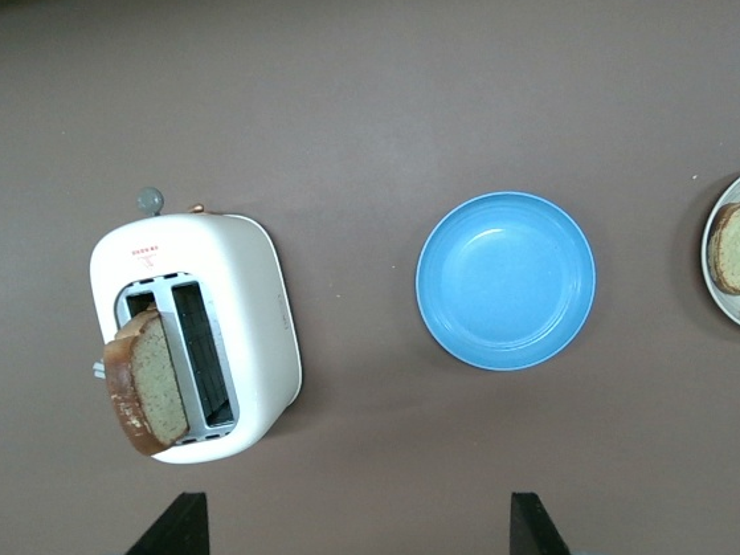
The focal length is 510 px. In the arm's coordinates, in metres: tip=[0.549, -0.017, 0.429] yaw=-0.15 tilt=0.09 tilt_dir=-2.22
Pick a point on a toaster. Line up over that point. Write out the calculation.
Toaster: at (205, 266)
Where the gripper would land: (400, 301)
Offset right in the image ≈ -0.161 m
Offset up in the image ≈ 0.056 m
Image right, in the arm's axes = (cos(yaw), sin(yaw)) = (cos(-0.15), sin(-0.15)) = (0.989, -0.149)
Image up, in the arm's axes = (-sin(yaw), cos(yaw)) = (0.149, 0.989)
Move = offset right · image right + offset up · image up = -0.161 · (0.989, -0.149) + 0.056 · (0.149, 0.989) = (-0.151, 0.079) m
Target = tip + move = (0.549, -0.017) + (-0.151, 0.079) = (0.398, 0.062) m
Length of the move = √((-0.151)² + 0.079²) = 0.170 m
Lined up already (within 0.02 m)? 0.170 ≥ 0.02, so no
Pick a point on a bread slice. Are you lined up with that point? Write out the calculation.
Bread slice: at (143, 388)
Where the gripper would land: (400, 301)
Offset right in the image ≈ -0.192 m
Offset up in the image ≈ -0.032 m
Image right, in the arm's axes = (cos(yaw), sin(yaw)) = (cos(-0.15), sin(-0.15)) = (0.989, -0.149)
Image up, in the arm's axes = (-sin(yaw), cos(yaw)) = (0.149, 0.989)
Move = offset right · image right + offset up · image up = -0.192 · (0.989, -0.149) + (-0.032) · (0.149, 0.989) = (-0.195, -0.003) m
Target = tip + move = (0.549, -0.017) + (-0.195, -0.003) = (0.354, -0.020) m
Length of the move = √((-0.195)² + (-0.003)²) = 0.195 m
Lined up (within 0.02 m)? 0.195 ≥ 0.02, so no
